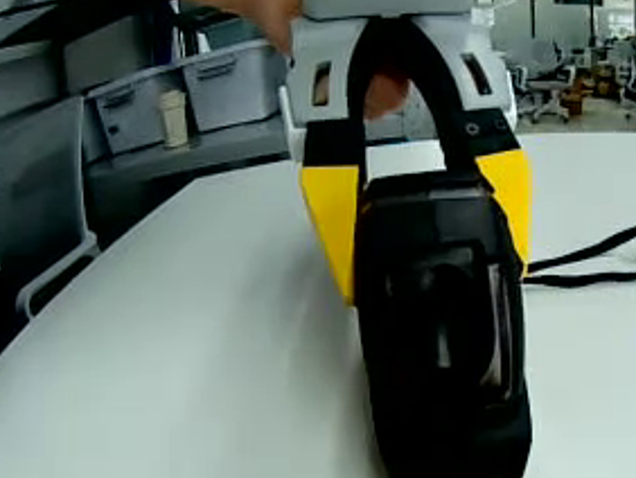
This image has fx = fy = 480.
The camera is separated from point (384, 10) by 0.20 metres.
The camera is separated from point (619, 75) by 4.27 metres.
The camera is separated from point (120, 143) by 1.50 metres.
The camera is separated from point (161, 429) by 0.19 metres.
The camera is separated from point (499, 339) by 0.11 metres.
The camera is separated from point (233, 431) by 0.18 metres.
